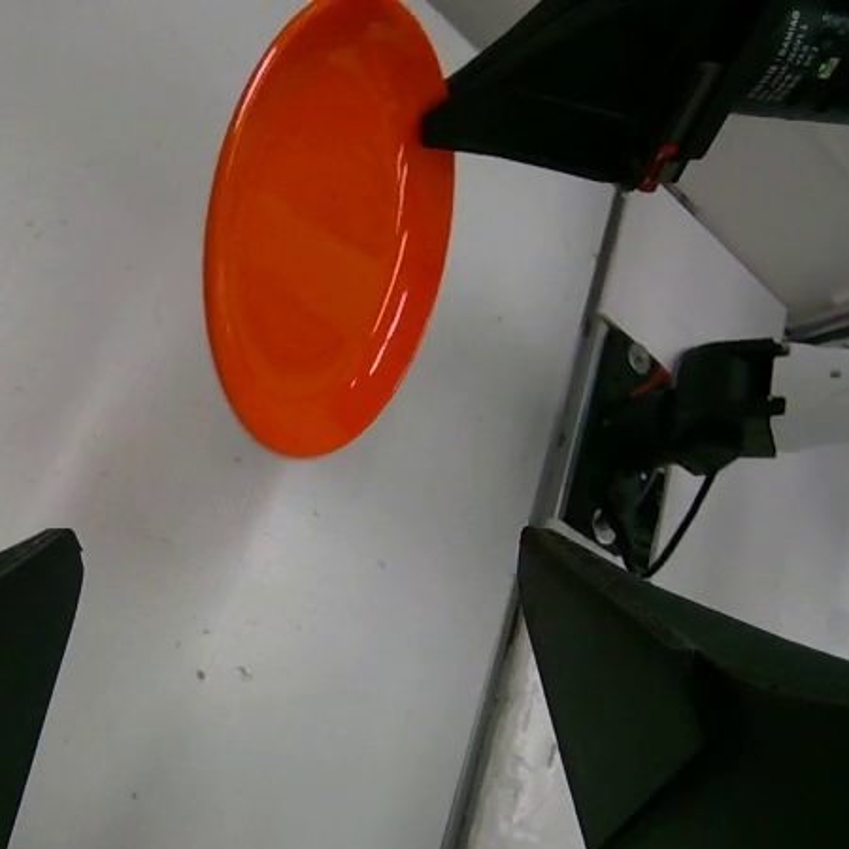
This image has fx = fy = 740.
Question: Along the line the hand is pointing, how far ahead of the fingertips does the glossy orange round plate at pixel x=331, y=199 lie in inches?
Answer: 5.6 inches.

Question: Sideways, where's the glossy orange round plate at pixel x=331, y=199 compared to the fingertips in inches?
Answer: Right: 0.4 inches.

